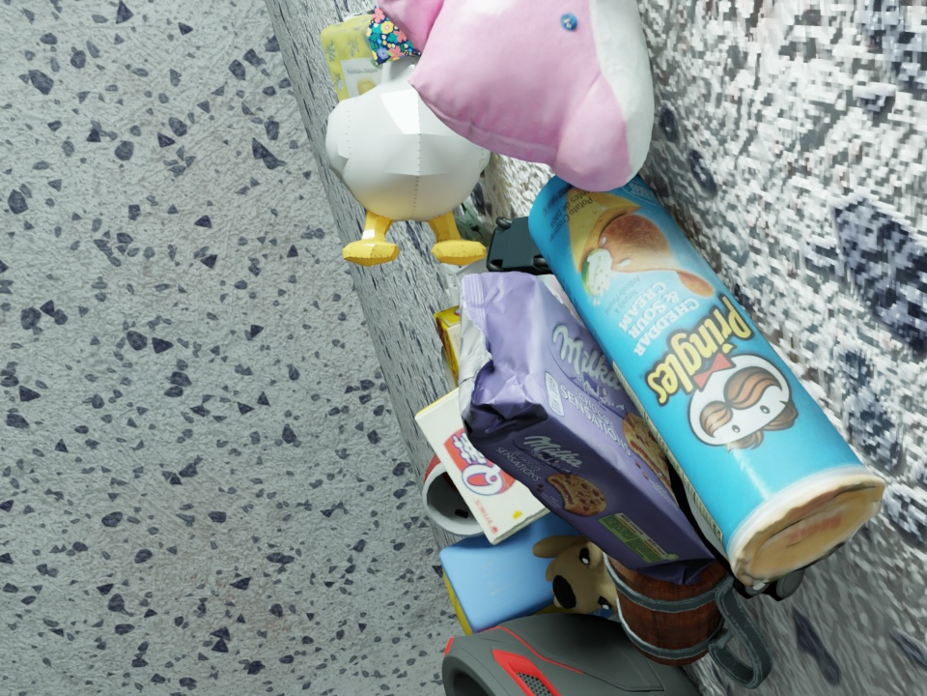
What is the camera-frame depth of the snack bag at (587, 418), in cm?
48.8
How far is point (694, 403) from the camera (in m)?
0.40
